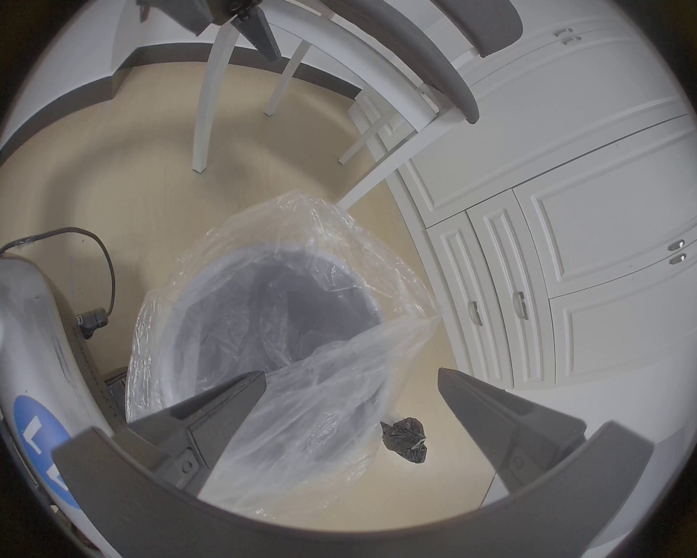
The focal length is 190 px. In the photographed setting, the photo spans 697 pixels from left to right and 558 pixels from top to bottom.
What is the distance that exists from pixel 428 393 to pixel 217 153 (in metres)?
1.020

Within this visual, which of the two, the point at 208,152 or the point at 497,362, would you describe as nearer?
the point at 208,152

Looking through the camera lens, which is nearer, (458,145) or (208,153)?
(208,153)

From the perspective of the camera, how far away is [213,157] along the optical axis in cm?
35.7

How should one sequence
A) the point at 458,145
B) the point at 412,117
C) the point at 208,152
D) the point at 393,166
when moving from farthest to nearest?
the point at 458,145 → the point at 208,152 → the point at 393,166 → the point at 412,117

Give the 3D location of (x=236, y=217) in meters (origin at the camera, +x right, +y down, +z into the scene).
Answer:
(-0.249, -0.137, 0.368)

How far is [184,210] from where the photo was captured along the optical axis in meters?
0.299

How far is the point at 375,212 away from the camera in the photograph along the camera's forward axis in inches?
27.28

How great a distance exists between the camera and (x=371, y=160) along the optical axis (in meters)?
0.800

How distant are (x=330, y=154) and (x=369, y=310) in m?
0.661

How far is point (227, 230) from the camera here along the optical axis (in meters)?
0.349

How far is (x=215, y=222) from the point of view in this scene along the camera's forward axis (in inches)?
13.29

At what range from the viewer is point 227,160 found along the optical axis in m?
0.379

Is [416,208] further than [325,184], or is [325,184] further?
[416,208]

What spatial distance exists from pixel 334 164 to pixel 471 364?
1.022 m

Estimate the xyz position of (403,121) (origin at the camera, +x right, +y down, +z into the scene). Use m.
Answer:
(0.237, -0.674, 0.638)

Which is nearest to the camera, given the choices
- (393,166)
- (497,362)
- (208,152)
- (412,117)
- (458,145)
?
(412,117)

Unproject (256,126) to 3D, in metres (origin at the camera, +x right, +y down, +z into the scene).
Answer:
(-0.294, -0.487, 0.456)

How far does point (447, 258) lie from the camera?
2.309ft

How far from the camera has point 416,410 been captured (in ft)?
1.798

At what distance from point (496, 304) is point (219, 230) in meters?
0.888

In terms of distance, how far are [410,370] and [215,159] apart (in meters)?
0.819

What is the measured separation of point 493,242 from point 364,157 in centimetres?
65.1
